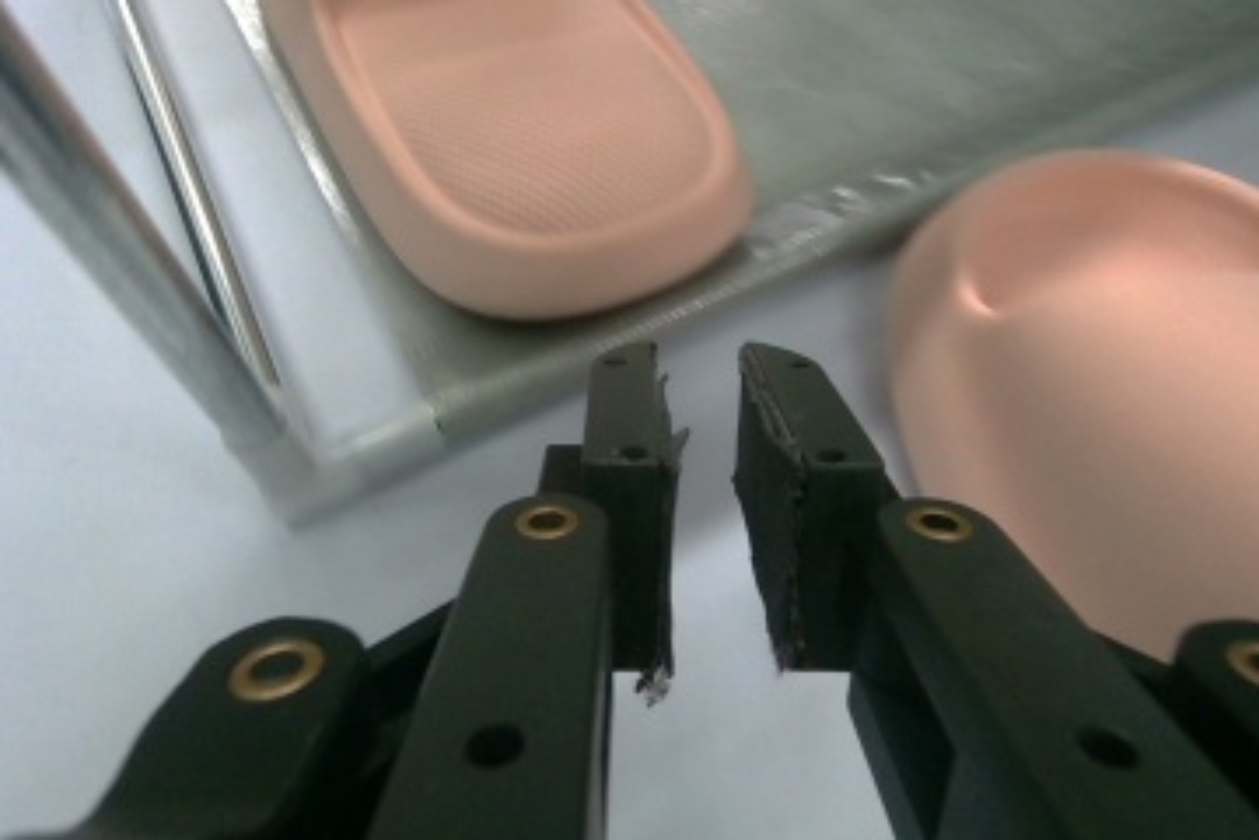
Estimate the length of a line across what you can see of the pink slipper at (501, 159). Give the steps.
Real span ≈ 9.5 cm
Opposite edges: (337, 159), (739, 159)
Span in pixels = 739 - 337 = 402 px
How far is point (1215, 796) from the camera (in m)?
0.046
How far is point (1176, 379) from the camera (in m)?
0.114
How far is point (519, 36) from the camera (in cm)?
18.7
